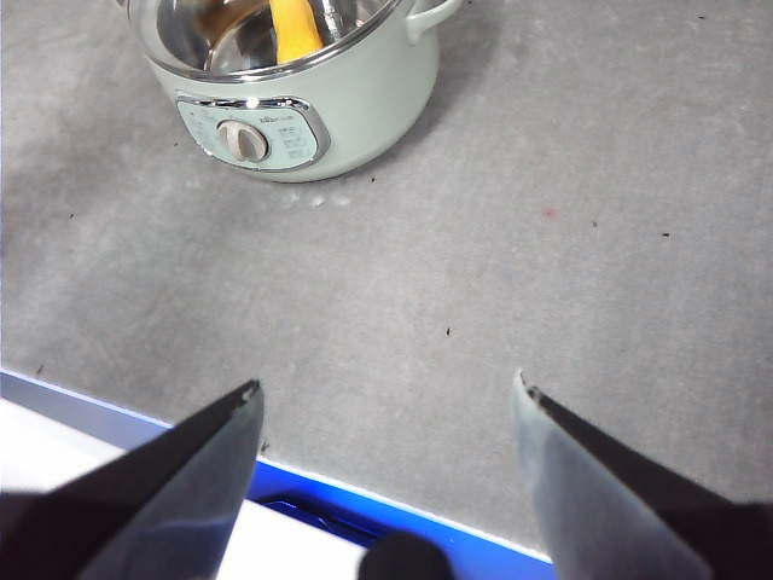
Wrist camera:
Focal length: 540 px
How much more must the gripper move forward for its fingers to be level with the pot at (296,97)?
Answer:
310 millimetres
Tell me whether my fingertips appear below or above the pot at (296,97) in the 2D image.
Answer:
below
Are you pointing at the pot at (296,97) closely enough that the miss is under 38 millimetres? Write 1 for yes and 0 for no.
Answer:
0
